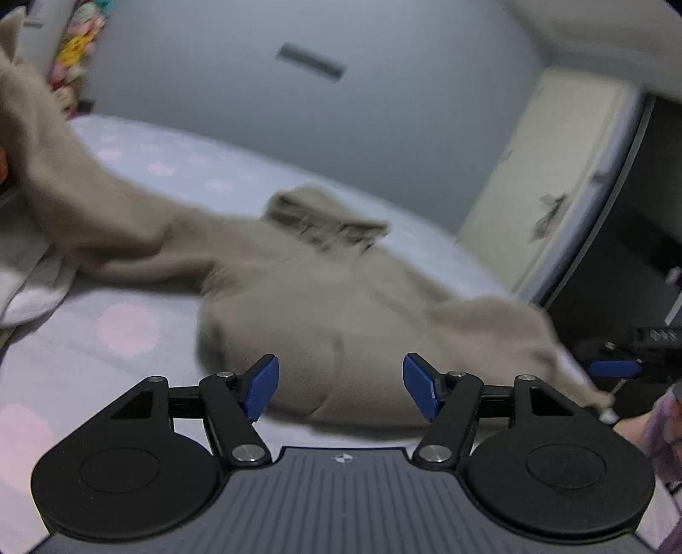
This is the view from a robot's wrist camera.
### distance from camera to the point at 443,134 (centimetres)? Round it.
204 centimetres

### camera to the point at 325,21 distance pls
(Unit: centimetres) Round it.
140 centimetres

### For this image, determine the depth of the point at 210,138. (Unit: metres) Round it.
1.67 metres

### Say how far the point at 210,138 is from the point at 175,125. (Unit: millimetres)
244 millimetres

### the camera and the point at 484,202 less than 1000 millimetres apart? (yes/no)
No

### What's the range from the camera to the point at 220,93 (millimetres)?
1531 millimetres

